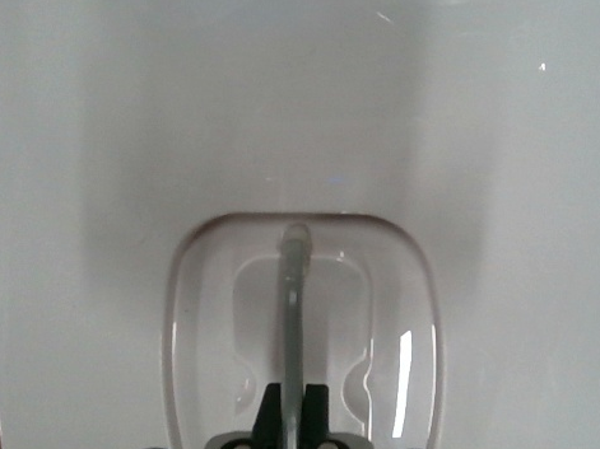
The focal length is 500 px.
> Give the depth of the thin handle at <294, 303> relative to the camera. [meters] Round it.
Looks like 0.16 meters.
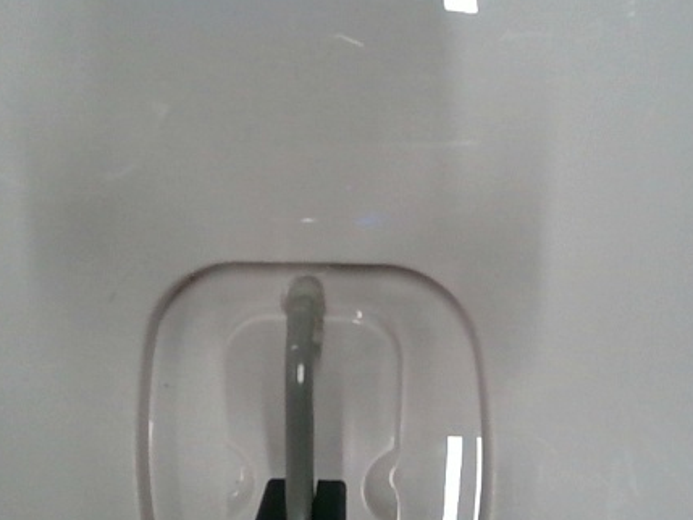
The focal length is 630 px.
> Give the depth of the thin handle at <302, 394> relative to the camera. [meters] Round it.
Looks like 0.16 meters.
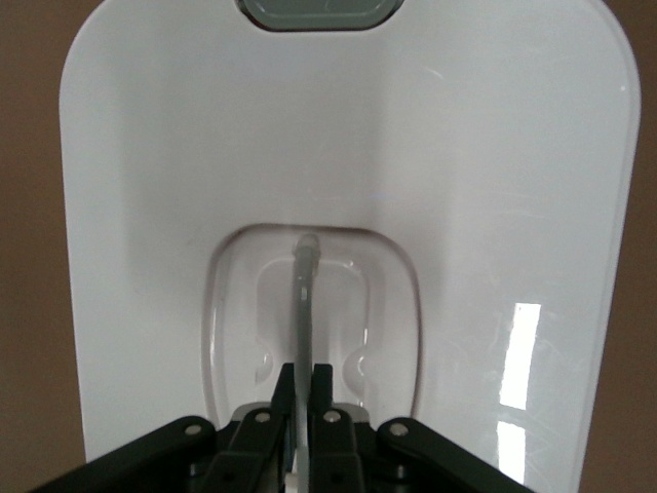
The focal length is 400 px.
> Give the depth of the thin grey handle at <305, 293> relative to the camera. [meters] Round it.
Looks like 0.17 meters.
